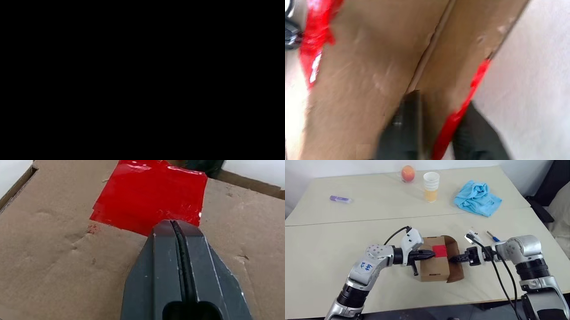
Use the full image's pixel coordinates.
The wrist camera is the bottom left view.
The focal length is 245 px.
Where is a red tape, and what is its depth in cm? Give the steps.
Pixel: (149, 192)
Edge pixels: (106, 183), (200, 211)
Span in pixels = sqrt((200 - 106)^2 + (211 - 183)^2) = 98 px
True span: about 4.8 cm
Distance from the camera = focal length * true span / span in pixels = 245 * 4.8 / 98 = 12.0 cm
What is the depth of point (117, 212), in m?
0.110
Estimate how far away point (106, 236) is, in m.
0.101
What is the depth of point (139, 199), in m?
0.116
